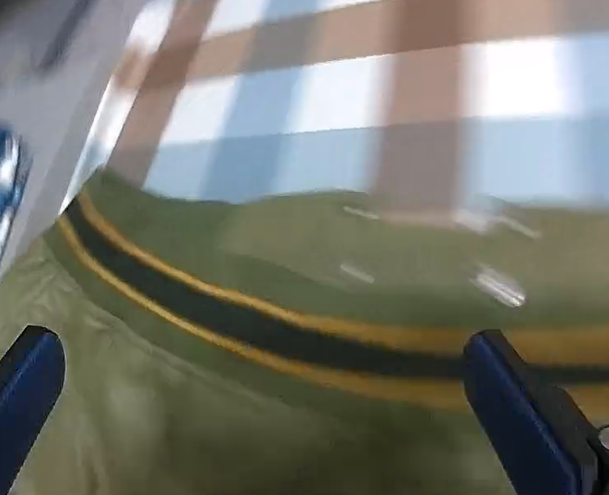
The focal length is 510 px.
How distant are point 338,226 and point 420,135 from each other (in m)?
0.085

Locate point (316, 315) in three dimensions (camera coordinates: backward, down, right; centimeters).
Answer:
(-27.0, 3.6, 0.7)

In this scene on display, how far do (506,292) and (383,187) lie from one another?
106 mm

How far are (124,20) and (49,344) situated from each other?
181.2cm

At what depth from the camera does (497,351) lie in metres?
0.108

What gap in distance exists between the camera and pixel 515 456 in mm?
94

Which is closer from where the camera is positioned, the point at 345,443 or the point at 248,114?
the point at 345,443

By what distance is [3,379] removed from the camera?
0.091m

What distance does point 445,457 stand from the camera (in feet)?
0.712

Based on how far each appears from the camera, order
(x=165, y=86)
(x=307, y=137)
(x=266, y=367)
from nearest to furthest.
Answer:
(x=266, y=367), (x=307, y=137), (x=165, y=86)

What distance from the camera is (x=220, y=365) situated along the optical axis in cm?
28.3

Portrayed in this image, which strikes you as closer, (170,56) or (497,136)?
(497,136)

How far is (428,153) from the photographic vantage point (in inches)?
12.09

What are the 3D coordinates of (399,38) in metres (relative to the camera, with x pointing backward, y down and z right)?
(-0.355, -0.155, 0.074)

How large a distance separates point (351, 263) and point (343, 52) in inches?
7.31

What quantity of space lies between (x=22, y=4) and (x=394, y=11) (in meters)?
2.738

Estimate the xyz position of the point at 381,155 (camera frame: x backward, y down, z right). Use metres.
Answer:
(-0.321, -0.058, 0.050)

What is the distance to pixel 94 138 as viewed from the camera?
0.432m

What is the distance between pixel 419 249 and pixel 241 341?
0.110 meters

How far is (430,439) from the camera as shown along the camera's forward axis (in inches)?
8.81

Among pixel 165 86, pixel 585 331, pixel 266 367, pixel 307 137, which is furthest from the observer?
pixel 165 86

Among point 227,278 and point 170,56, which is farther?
point 170,56

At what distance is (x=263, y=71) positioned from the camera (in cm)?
40.4
